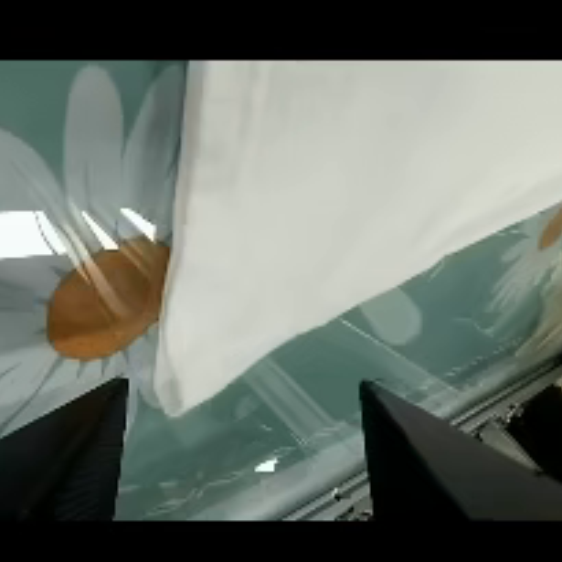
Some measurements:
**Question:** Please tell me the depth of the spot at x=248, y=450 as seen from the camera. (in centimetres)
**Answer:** 29.6 cm.

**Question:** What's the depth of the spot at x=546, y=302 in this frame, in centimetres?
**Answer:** 51.3 cm.

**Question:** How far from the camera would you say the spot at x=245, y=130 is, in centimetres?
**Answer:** 17.1 cm.

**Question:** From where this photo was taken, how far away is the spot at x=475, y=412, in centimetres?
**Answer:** 57.4 cm.

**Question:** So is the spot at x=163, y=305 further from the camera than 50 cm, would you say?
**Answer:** No.

